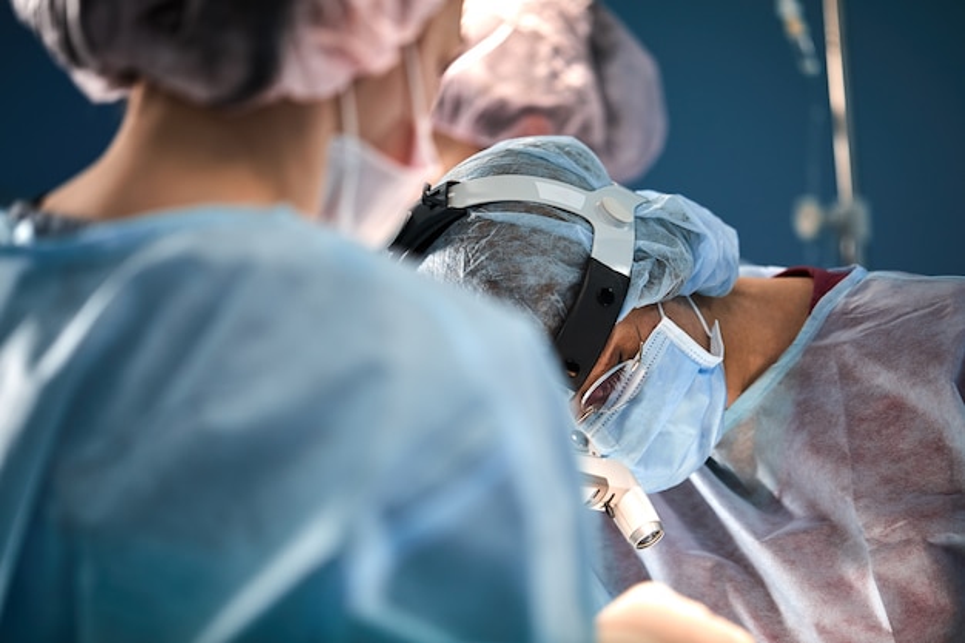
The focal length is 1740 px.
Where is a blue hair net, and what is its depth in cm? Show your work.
Location: (568, 238)
Edge pixels: (453, 225), (737, 256)
Size in the image = √((737 - 453)² + (256 - 225)²) = 286 px
Physical size ≈ 24.0 cm
Depth = focal length × physical size / size in the image = 1740 × 24.0 / 286 = 146.0 cm
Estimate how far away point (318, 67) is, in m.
0.922
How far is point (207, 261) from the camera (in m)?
0.861
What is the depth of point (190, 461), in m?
0.840
